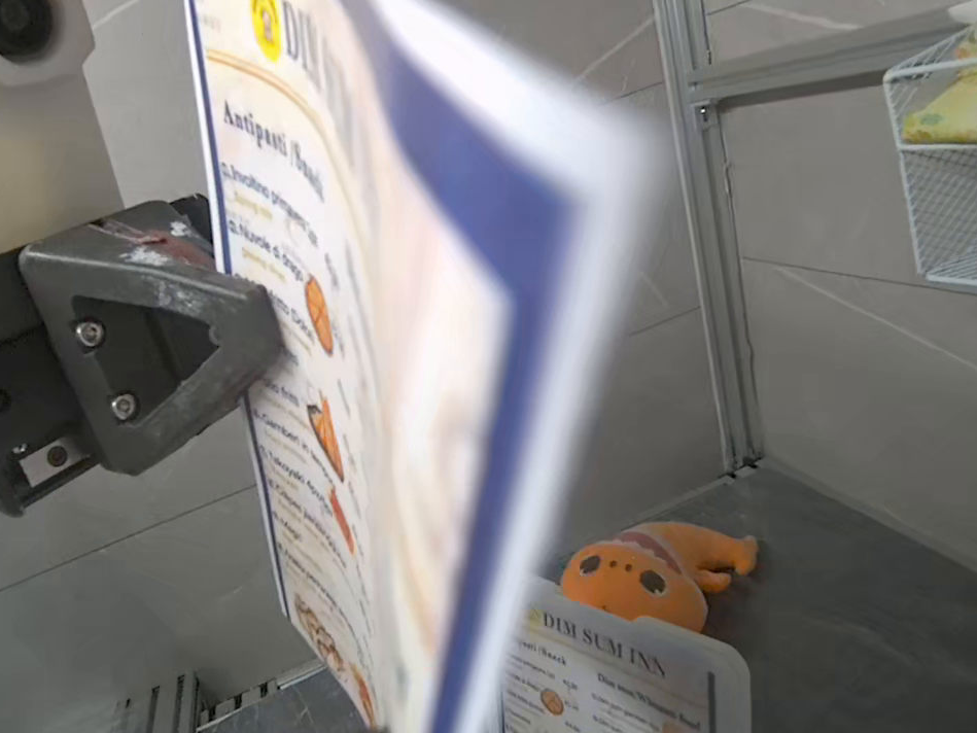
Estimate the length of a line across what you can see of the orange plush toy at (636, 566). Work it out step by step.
Real size: about 15.0 cm
Opposite edges: (573, 555), (728, 584)
Apparent size = sqrt((728 - 573)^2 + (584 - 555)^2) = 158 px
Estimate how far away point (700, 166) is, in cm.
77.9
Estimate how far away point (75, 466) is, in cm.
21.5
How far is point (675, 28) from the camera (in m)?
0.740
